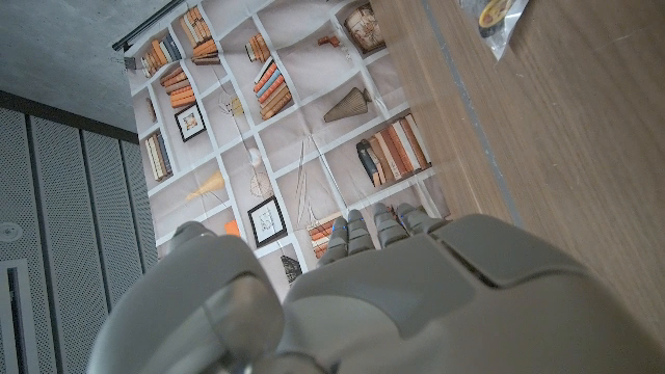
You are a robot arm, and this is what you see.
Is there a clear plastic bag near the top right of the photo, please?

Yes, there is.

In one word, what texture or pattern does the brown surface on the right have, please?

Woodgrain

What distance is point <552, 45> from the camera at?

Close to 17.5 centimetres.

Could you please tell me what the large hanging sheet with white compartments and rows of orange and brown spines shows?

It shows a picture of a bookshelf filled with books and ornaments.

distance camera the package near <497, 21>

Roughly 19.2 centimetres.

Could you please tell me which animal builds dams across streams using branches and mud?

Beavers build dams across streams using branches and mud.

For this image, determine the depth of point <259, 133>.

The depth is 69.7 centimetres.

